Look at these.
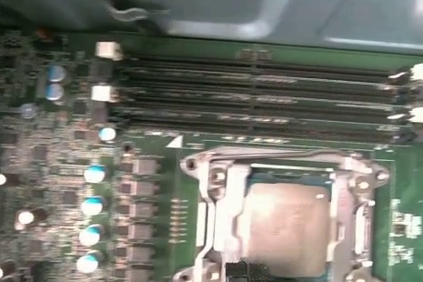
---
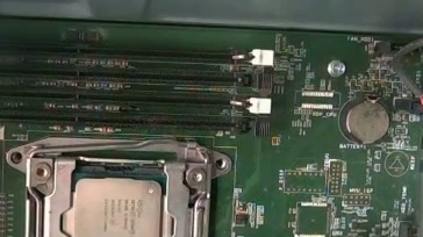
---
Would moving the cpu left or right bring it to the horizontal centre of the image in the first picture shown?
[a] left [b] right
a
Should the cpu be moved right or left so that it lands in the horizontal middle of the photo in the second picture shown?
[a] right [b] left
a
